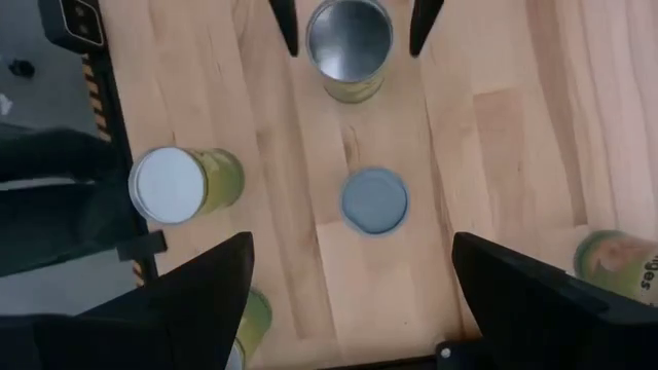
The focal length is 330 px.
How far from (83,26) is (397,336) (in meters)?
0.471

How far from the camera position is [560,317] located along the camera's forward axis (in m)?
0.065

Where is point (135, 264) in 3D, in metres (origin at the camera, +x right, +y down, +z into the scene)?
(-0.225, 0.091, 0.393)

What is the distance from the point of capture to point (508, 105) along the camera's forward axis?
0.341 meters

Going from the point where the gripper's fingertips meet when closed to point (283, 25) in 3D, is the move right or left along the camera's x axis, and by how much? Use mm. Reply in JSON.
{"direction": "left", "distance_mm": 36}

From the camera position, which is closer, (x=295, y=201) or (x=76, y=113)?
(x=295, y=201)

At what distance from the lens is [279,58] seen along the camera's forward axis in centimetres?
35.9

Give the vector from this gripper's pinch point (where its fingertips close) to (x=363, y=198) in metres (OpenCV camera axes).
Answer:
(0.023, -0.008, 0.198)

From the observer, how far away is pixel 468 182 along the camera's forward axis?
350 millimetres

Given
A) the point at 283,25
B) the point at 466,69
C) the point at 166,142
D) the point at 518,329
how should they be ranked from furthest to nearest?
the point at 166,142, the point at 466,69, the point at 283,25, the point at 518,329

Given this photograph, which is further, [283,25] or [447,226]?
[447,226]

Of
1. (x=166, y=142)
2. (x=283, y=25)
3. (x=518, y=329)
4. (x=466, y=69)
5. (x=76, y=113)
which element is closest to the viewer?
(x=518, y=329)

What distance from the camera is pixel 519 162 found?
1.128 feet

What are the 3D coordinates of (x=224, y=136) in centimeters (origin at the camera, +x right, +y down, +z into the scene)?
(-11.3, -5.7, 37.1)

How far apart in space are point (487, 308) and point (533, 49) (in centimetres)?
34.1

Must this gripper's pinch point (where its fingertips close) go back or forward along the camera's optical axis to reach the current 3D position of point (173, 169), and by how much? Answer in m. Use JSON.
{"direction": "forward", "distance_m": 0.167}

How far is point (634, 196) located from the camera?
33.6 cm

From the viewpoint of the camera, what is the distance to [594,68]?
33.0 cm

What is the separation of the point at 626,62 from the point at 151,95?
1.626ft

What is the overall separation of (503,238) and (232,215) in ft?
0.963

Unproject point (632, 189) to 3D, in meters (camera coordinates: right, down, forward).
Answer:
(0.310, 0.002, 0.336)

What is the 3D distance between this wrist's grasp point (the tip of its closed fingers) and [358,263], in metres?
0.267

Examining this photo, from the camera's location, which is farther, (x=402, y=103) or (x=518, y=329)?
(x=402, y=103)

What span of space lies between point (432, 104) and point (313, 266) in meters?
0.216

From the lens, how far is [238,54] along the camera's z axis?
14.30 inches

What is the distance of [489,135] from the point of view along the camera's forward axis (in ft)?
1.130

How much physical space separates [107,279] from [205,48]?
1.209m
